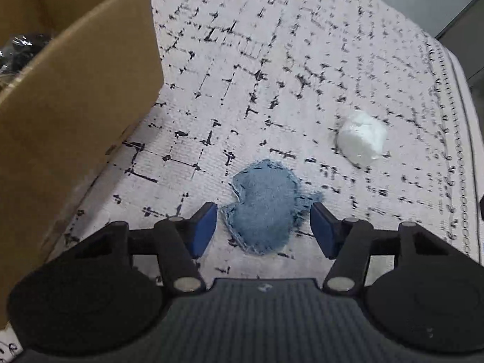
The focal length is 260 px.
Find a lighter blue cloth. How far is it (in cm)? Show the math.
Location: (271, 204)
Edge pixels: (236, 240), (291, 171)
Span in the image = √((291 - 236)² + (240 - 171)²) = 88 px
Physical span ≈ 6.1 cm
Distance from the camera = focal length × physical span / span in the image = 260 × 6.1 / 88 = 18.0 cm
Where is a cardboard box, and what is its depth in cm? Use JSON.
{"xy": [56, 125], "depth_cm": 8.1}
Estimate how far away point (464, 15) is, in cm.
96.1
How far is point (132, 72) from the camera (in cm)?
11.5
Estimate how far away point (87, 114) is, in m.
0.098
